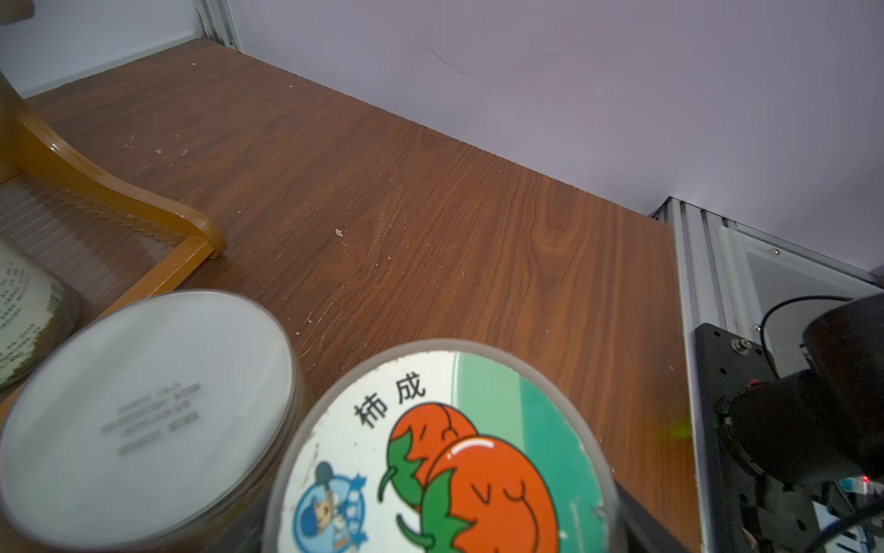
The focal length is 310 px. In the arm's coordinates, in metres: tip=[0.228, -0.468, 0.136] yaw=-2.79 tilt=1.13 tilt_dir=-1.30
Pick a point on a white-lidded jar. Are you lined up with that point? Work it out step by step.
White-lidded jar: at (152, 423)
Where the gripper would land if lowered straight down: (443, 476)
Offset right in the picture ≈ -0.096 m
Offset up in the picture ≈ 0.015 m
Picture right, in the arm's axes = (cos(yaw), sin(yaw)) = (cos(-2.79), sin(-2.79)) = (-0.939, -0.344)
Picture up, in the arm's axes = (-sin(yaw), cos(yaw)) = (0.344, -0.939)
Move = offset right · picture right + offset up · picture up = -0.096 · (-0.939, -0.344) + 0.015 · (0.344, -0.939) = (0.095, 0.019) m
New position = tip + move = (0.228, -0.468) + (0.095, 0.019) = (0.323, -0.449) m
Length of the move = √(0.095² + 0.019²) = 0.097 m
Lined up (within 0.02 m)? 0.097 ≥ 0.02, so no
